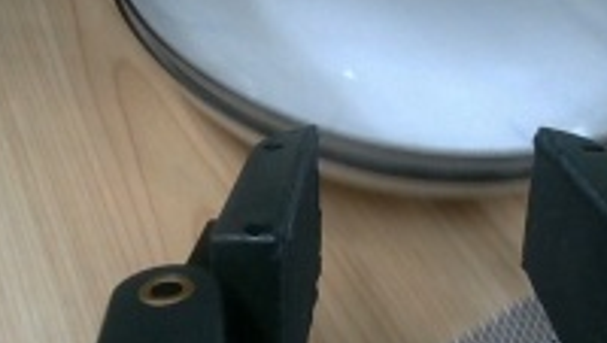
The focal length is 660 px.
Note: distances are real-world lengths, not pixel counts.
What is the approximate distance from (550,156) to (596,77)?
104mm

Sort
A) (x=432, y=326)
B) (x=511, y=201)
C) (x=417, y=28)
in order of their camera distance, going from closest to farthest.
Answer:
1. (x=432, y=326)
2. (x=511, y=201)
3. (x=417, y=28)

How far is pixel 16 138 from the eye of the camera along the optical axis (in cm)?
18.2

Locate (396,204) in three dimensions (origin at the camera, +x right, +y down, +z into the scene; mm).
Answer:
(25, 9, 171)

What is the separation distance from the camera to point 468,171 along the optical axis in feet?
0.443

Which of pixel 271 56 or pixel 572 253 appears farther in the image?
pixel 271 56

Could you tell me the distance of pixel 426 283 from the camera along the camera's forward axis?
0.158 meters

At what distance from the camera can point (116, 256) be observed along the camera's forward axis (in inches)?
6.36

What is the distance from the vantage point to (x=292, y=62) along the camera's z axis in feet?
0.620

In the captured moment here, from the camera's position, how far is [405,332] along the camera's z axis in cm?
15.1

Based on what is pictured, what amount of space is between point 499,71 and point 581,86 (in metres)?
0.023

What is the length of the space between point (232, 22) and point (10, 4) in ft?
0.244

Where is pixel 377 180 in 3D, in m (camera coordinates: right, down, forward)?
(0.017, 0.002, 0.143)

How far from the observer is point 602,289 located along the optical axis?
7.6cm

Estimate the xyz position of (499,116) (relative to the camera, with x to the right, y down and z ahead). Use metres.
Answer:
(0.054, -0.015, 0.175)

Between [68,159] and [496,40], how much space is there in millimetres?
127

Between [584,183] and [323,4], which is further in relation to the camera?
[323,4]

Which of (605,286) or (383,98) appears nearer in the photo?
(605,286)

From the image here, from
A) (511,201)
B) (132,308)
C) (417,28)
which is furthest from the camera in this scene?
(417,28)

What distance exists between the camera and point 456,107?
178 mm

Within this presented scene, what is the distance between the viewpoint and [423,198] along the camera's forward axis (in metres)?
0.173

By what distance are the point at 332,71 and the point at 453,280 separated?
69mm
